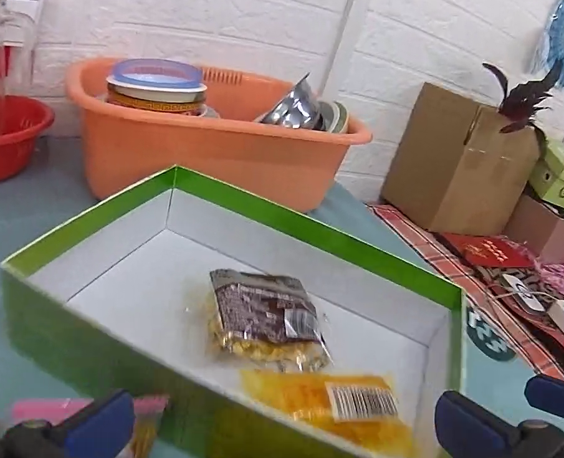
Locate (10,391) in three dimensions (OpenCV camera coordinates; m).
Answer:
(-0.167, 0.094, 0.235)

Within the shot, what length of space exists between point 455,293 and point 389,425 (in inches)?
6.07

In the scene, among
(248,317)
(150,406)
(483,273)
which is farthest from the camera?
(483,273)

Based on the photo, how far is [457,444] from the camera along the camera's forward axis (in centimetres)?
10.9

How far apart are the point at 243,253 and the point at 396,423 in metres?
0.217

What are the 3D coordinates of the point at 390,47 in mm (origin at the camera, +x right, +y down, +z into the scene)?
(183, -316, 742)

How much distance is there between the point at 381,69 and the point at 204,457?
0.698 metres

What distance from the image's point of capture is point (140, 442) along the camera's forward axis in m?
0.199

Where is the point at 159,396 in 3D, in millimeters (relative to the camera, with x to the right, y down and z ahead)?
(-63, 84, 220)

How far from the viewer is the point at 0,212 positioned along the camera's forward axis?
1.282ft

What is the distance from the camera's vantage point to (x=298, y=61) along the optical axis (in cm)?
68.6

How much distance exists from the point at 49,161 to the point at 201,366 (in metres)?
0.351

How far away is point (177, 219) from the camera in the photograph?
0.427 metres

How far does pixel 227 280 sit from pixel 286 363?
75 millimetres

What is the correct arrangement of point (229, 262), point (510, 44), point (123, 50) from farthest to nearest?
point (510, 44), point (123, 50), point (229, 262)

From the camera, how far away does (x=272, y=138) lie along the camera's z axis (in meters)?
0.427

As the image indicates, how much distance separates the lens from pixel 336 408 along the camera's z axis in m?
0.241

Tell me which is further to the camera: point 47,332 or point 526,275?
point 526,275

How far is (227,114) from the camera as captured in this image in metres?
0.648

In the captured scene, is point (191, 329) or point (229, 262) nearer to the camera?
point (191, 329)

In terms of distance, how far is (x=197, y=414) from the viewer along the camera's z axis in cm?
21.6

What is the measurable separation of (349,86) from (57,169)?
484mm

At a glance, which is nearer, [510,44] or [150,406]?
[150,406]
